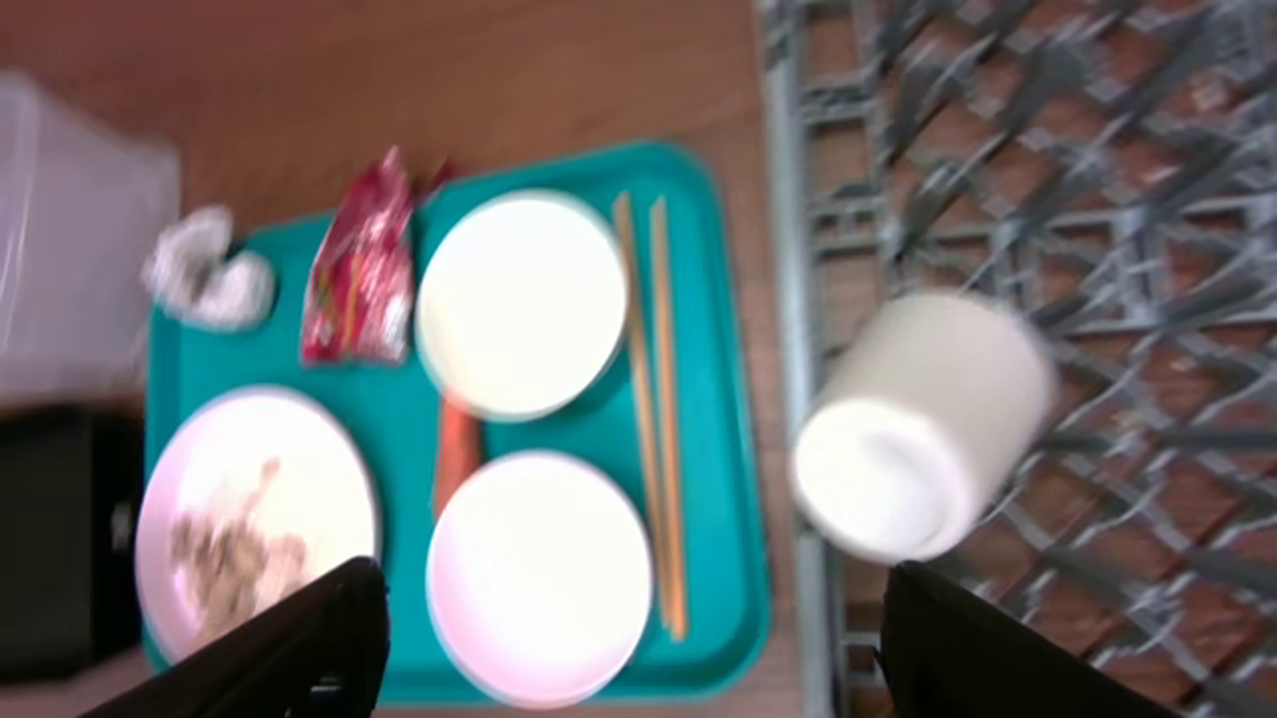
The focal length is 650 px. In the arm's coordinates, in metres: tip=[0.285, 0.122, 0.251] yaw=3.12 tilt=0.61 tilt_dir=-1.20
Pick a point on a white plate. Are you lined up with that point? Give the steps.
White plate: at (525, 296)
Where the gripper would land if lowered straight down: (756, 485)
Gap right in the image ≈ -0.122 m
Gap up in the image ≈ 0.100 m
Image right, in the arm's axes = (cos(yaw), sin(yaw)) = (cos(3.12), sin(3.12)) = (-1.000, 0.022)
Image up, in the arm's axes = (-sin(yaw), cos(yaw)) = (-0.022, -1.000)
Move = gap right × image right + gap up × image up = -0.122 × (-1.000, 0.022) + 0.100 × (-0.022, -1.000) = (0.120, -0.103) m
Target = tip + move = (0.285, 0.122) + (0.120, -0.103) = (0.405, 0.019) m
Length of the move = √(0.120² + (-0.103)²) = 0.158 m
Lined up (within 0.02 m)? 0.158 ≥ 0.02, so no
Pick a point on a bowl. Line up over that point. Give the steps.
Bowl: at (539, 559)
Where the gripper would land if lowered straight down: (756, 485)
Gap right in the image ≈ -0.119 m
Gap up in the image ≈ -0.044 m
Image right, in the arm's axes = (cos(yaw), sin(yaw)) = (cos(3.12), sin(3.12)) = (-1.000, 0.022)
Image up, in the arm's axes = (-sin(yaw), cos(yaw)) = (-0.022, -1.000)
Move = gap right × image right + gap up × image up = -0.119 × (-1.000, 0.022) + (-0.044) × (-0.022, -1.000) = (0.120, 0.041) m
Target = tip + move = (0.285, 0.122) + (0.120, 0.041) = (0.405, 0.163) m
Length of the move = √(0.120² + 0.041²) = 0.127 m
Lined up before the move (within 0.02 m)? 0.127 ≥ 0.02, so no
